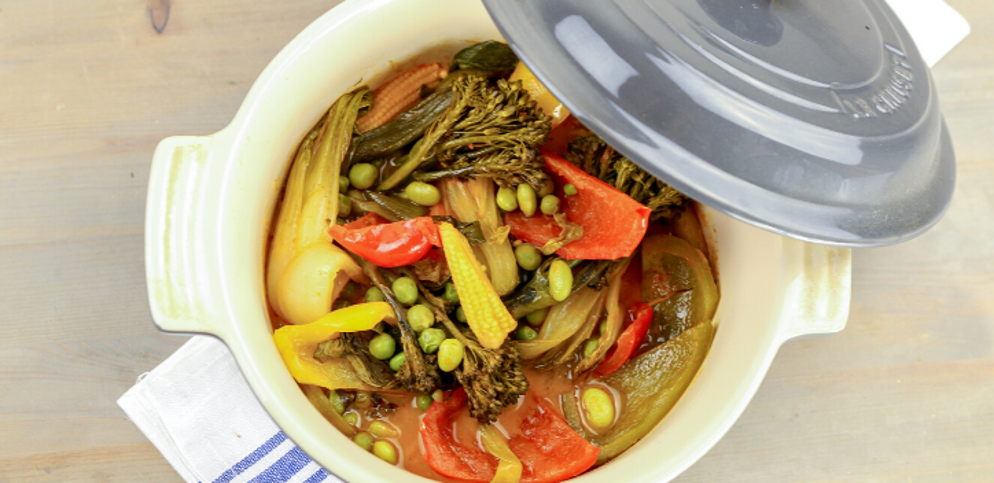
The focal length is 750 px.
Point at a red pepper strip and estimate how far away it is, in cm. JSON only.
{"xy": [589, 213], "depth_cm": 29.1}
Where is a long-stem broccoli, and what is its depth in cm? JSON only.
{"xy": [625, 176], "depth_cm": 28.7}
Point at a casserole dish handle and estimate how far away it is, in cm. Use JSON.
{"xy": [184, 236], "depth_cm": 23.9}
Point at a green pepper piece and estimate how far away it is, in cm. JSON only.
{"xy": [652, 387], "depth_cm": 29.3}
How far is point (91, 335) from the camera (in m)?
0.332
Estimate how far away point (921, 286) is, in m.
0.363
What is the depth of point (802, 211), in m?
0.203
